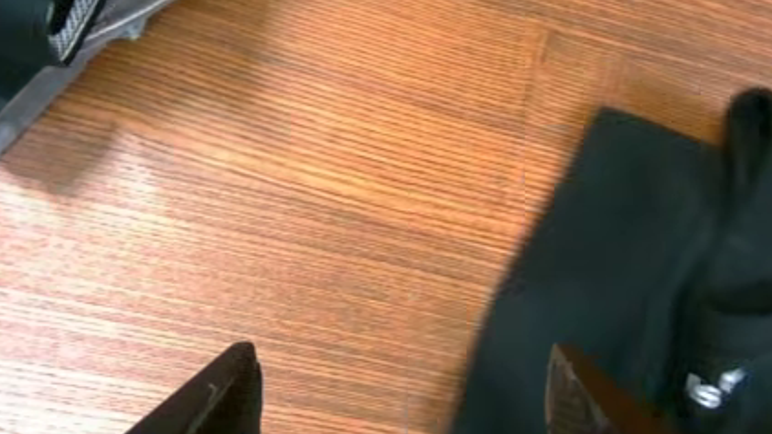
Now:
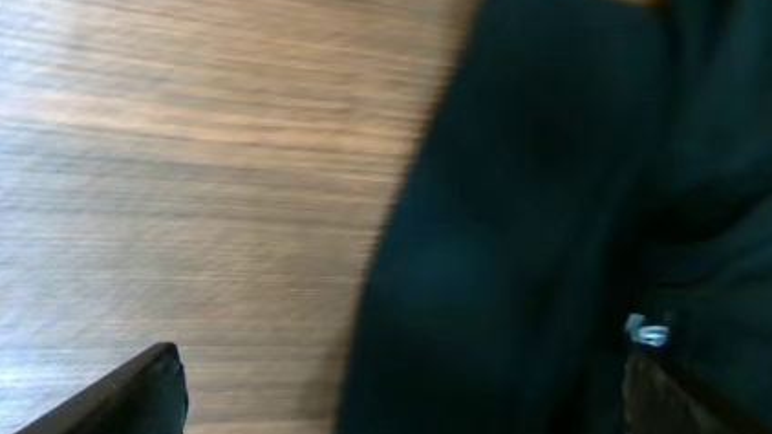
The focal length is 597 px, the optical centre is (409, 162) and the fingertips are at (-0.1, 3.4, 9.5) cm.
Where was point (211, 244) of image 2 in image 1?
[391, 283]
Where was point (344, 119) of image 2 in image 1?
[493, 208]
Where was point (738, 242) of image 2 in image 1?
out of view
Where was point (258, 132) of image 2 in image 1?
[435, 209]
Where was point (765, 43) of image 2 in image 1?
out of view
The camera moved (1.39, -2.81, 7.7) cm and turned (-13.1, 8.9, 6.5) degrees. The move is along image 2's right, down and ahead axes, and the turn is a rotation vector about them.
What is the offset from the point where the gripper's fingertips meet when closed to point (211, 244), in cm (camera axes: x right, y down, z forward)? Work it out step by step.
Match in image 1: (391, 283)
Lens distortion: small
With the camera's turn undone = (391, 283) rotated by (13.1, -8.9, -6.5) degrees = (304, 152)
Parallax in x = 304 - 211 = 93 px
Pixels from centre = 304 - 409 = -105 px
Depth = (focal length * move right - pixels from centre * move ahead) / parallax = (597 * 1.39 - (-105) * 7.7) / 93 = (829.83 - (-808.5)) / 93 = 1638.33 / 93 = 17.6 cm
Right of the camera = (x - centre x) * depth / focal length = (211 - 409) * 17.6 / 597 = -5.8 cm
Down from the camera = (y - centre y) * depth / focal length = (244 - 162) * 17.6 / 597 = 2.4 cm
Offset = (right, down, depth) - fingertips = (-5.8, 2.4, 17.6) - (-0.1, 3.4, 9.5) = (-5.7, -1.0, 8.1) cm
If I closed now, would that point be between the fingertips? no
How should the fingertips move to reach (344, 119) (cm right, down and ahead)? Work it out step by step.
Match in image 1: (493, 208)
Lens distortion: small
With the camera's turn undone = (493, 208) rotated by (13.1, -8.9, -6.5) degrees = (397, 66)
Parallax in x = 397 - 344 = 53 px
Pixels from centre = 397 - 409 = -12 px
Depth = (focal length * move right - pixels from centre * move ahead) / parallax = (597 * 1.39 - (-12) * 7.7) / 53 = (829.83 - (-92.4)) / 53 = 922.23 / 53 = 17.4 cm
Right of the camera = (x - centre x) * depth / focal length = (344 - 409) * 17.4 / 597 = -1.9 cm
Down from the camera = (y - centre y) * depth / focal length = (119 - 162) * 17.4 / 597 = -1.3 cm
Offset = (right, down, depth) - fingertips = (-1.9, -1.3, 17.4) - (-0.1, 3.4, 9.5) = (-1.8, -4.7, 7.9) cm
If I closed now, would that point be between the fingertips? no
